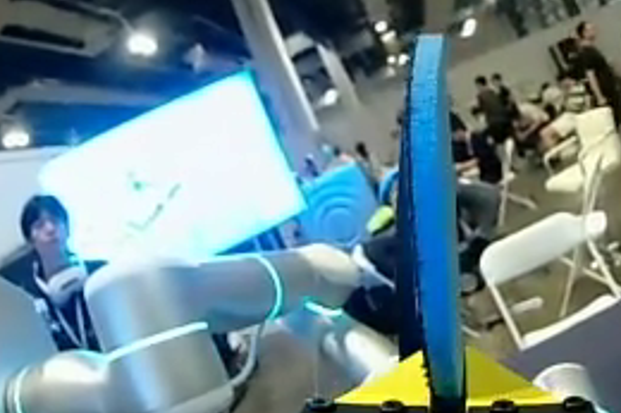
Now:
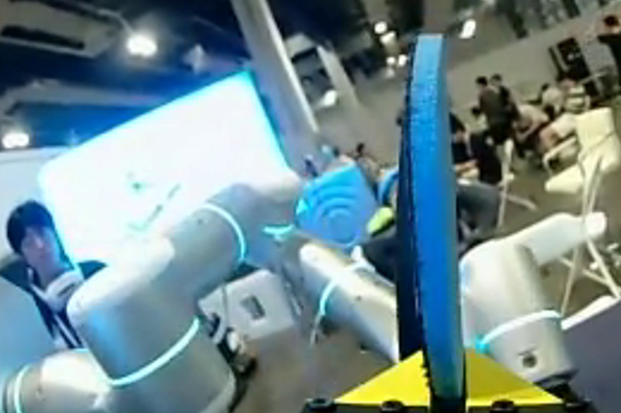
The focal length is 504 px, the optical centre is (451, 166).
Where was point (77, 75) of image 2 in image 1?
[78, 74]
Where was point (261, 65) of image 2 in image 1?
[262, 64]
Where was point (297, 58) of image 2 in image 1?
[297, 57]
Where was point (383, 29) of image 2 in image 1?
[383, 28]
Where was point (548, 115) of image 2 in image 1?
[548, 114]
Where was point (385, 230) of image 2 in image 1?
[386, 229]
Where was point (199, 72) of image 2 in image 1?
[199, 71]
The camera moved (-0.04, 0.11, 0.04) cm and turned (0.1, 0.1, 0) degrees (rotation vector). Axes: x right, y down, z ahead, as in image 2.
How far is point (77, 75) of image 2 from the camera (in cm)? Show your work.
In image 1: (78, 74)
Lens distortion: too large to triangulate
Depth ≈ 479.2 cm
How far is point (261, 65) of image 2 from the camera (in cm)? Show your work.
In image 1: (262, 64)
Lens distortion: too large to triangulate
Depth ≈ 589.9 cm
